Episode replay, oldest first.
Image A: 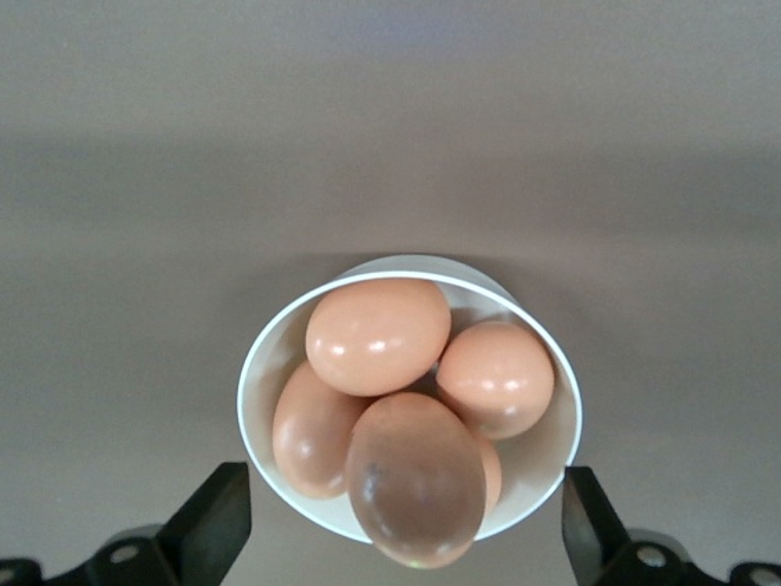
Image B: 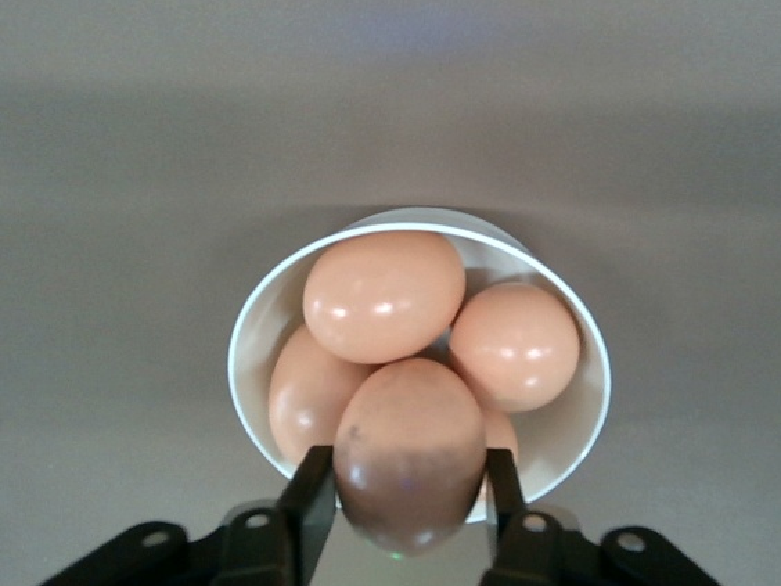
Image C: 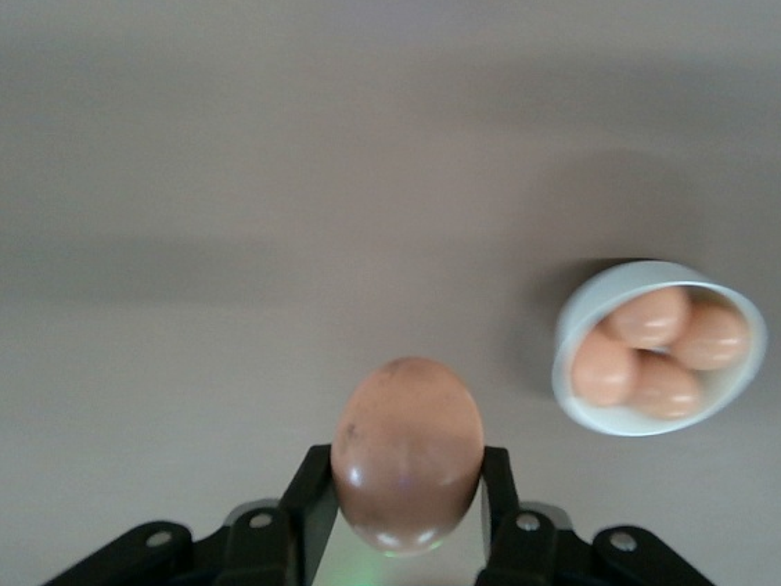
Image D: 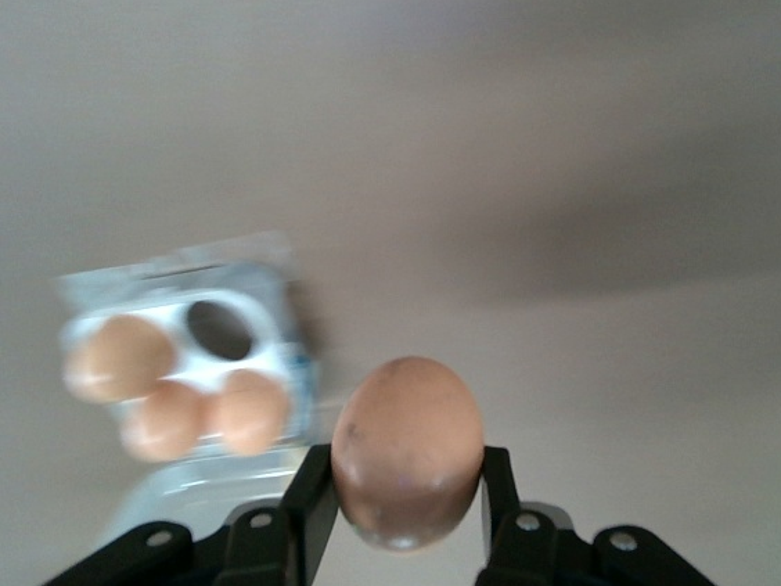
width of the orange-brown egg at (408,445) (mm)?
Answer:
Around 41 mm
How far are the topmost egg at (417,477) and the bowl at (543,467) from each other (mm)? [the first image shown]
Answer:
Around 61 mm
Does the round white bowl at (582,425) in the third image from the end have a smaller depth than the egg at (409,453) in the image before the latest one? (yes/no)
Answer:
No
